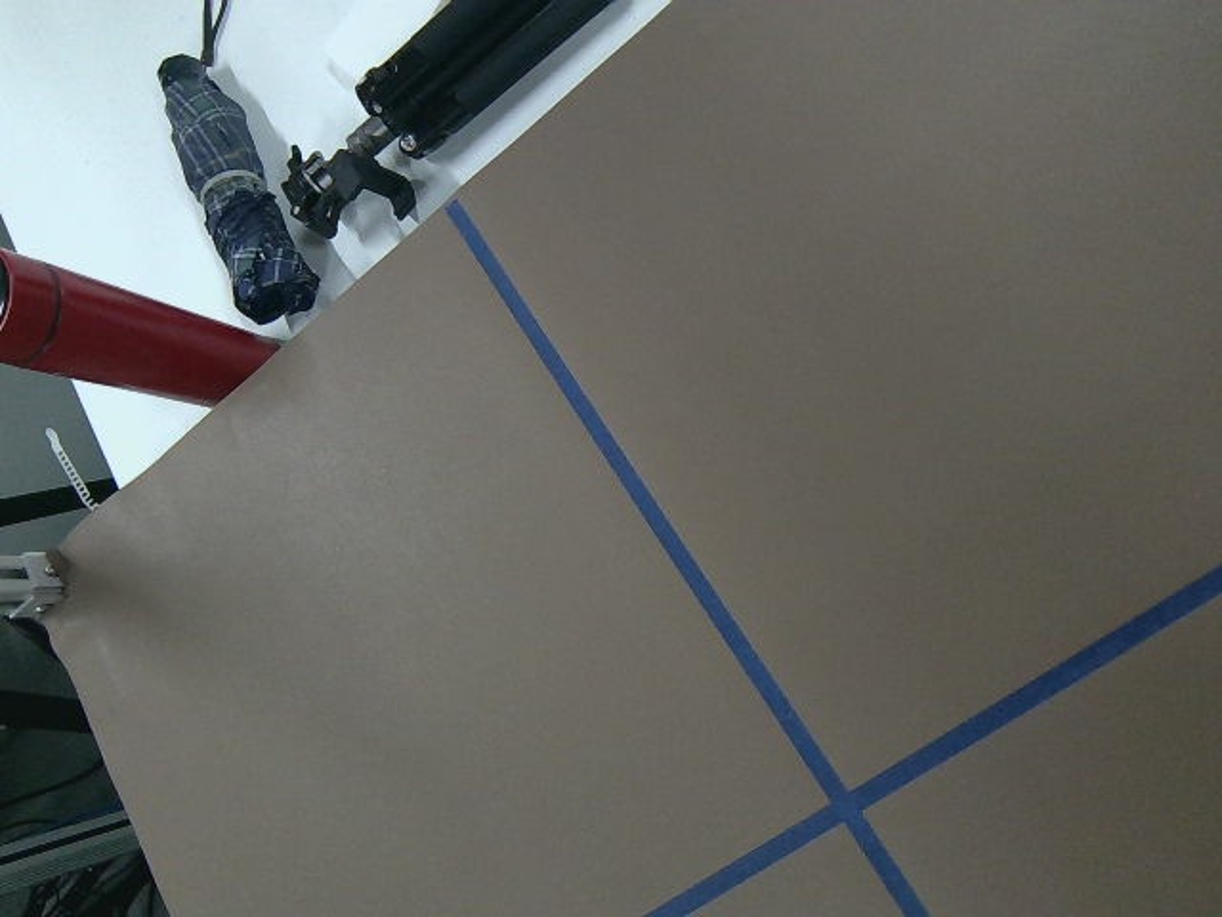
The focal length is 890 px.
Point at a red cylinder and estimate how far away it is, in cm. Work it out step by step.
Location: (73, 325)
Endpoints: (108, 385), (139, 297)
Span in pixels = sqrt((139 - 108)^2 + (385 - 297)^2) = 93 px
True span ≈ 6.0 cm
Depth = focal length * true span / span in pixels = 890 * 6.0 / 93 = 57.4 cm
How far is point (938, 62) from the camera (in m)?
0.45
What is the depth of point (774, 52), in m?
0.48
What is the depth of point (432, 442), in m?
0.53
